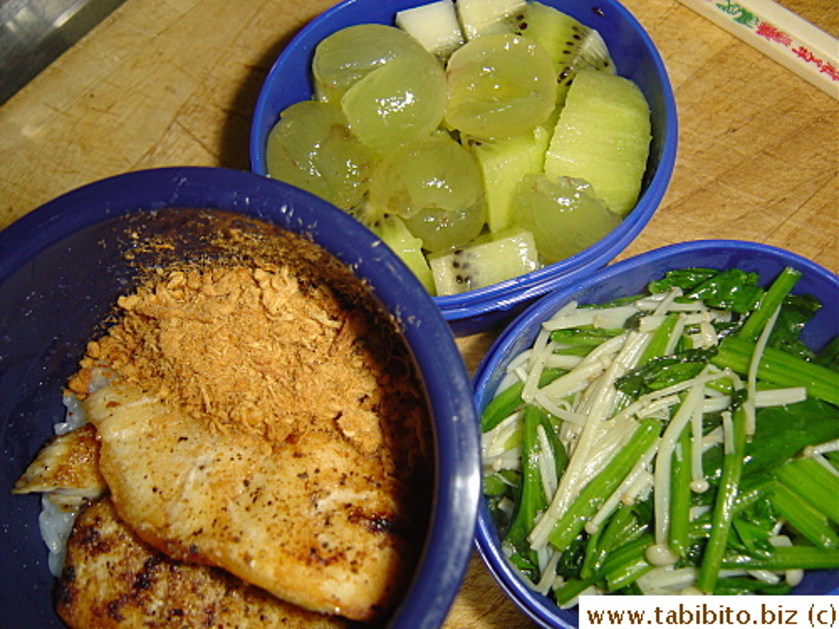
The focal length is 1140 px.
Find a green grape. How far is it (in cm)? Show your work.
Location: (425, 178)
Opposite edges: (369, 187), (479, 170)
Apparent span = √((479 - 369)² + (187 - 170)²) = 111 px
Actual span ≈ 2.4 cm
Depth = focal length · actual span / apparent span = 1140 · 2.4 / 111 = 24.6 cm
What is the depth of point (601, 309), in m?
0.25
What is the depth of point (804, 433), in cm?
23.4
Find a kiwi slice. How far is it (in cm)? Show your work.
Location: (603, 138)
Opposite edges: (596, 71), (611, 210)
Apparent span = √((611 - 596)² + (210 - 71)²) = 140 px
Actual span ≈ 3.1 cm
Depth = focal length · actual span / apparent span = 1140 · 3.1 / 140 = 25.2 cm
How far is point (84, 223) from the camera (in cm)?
19.3
